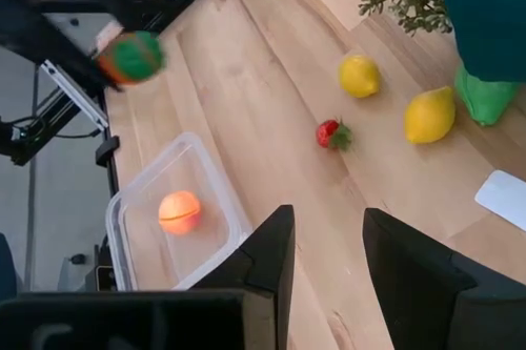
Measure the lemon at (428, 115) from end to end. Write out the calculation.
Real span ≈ 4.4 cm
Edges: (404, 118), (454, 112)
Span in the image = √((454 - 404)² + (118 - 112)²) = 50 px
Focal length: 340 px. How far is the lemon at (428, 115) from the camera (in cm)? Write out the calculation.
Depth = focal length · real span / span in the image = 340 · 4.4 / 50 = 29.9 cm
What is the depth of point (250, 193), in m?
0.418
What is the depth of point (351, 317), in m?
0.314
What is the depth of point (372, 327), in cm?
30.3
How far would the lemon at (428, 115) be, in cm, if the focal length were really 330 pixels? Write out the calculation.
Depth = focal length · real span / span in the image = 330 · 4.4 / 50 = 29.0 cm
